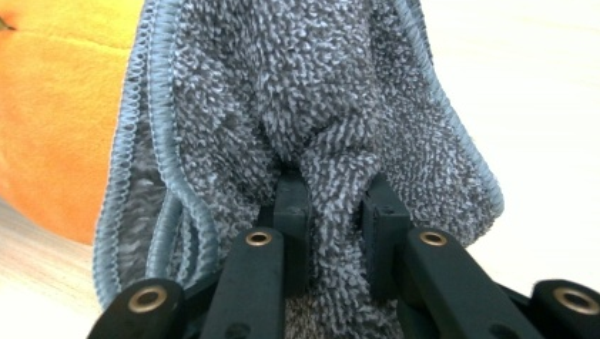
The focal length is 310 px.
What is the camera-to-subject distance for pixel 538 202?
164mm

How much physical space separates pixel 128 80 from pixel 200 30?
0.02 m

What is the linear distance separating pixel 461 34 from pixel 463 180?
0.592ft

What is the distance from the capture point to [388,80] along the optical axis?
0.11 m

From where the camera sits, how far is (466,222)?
104 millimetres

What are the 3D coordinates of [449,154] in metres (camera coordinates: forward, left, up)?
(0.108, -0.052, 0.005)

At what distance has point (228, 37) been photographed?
0.09 m

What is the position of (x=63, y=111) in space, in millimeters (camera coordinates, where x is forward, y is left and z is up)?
(93, 72, 18)

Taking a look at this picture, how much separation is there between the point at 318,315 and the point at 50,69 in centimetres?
10.7

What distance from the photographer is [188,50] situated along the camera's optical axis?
0.268ft

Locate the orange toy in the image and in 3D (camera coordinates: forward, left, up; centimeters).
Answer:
(56, 120), at (9.4, 7.4, 1.5)

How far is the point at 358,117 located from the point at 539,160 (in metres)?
0.15

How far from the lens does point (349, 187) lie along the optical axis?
0.09m

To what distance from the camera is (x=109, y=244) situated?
0.09m

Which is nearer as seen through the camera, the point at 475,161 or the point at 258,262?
the point at 258,262

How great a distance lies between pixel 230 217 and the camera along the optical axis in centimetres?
8.9

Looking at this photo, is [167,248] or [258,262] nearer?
[258,262]
